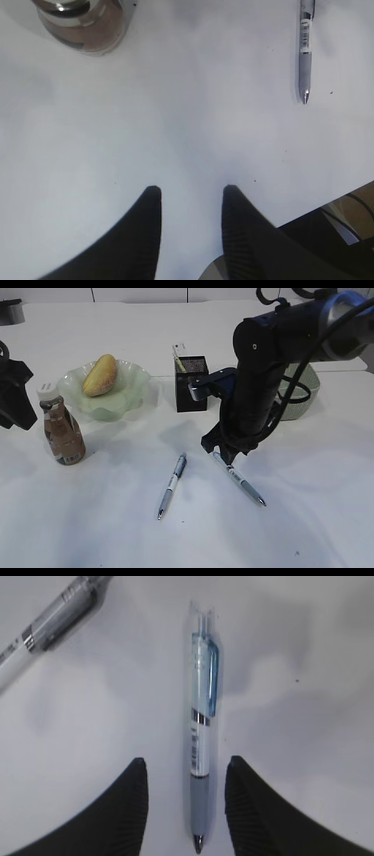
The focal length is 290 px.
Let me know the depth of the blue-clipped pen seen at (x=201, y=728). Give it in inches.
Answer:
The blue-clipped pen seen at (x=201, y=728) appears at a camera distance of 6.9 inches.
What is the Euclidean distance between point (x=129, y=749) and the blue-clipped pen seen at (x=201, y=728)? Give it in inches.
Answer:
Going straight from point (x=129, y=749) to the blue-clipped pen seen at (x=201, y=728) covers 1.9 inches.
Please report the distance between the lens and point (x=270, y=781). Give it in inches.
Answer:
In camera coordinates, point (x=270, y=781) has a depth of 7.4 inches.
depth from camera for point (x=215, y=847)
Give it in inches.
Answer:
From the viewpoint of this photo, point (x=215, y=847) is 7.7 inches away.
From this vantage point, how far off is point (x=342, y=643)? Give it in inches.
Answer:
Point (x=342, y=643) sits 6.7 inches from the camera.
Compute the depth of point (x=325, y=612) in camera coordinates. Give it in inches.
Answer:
The picture puts point (x=325, y=612) at a depth of 6.6 inches.
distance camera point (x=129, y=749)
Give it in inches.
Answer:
The distance from the camera to point (x=129, y=749) is 7.1 inches.
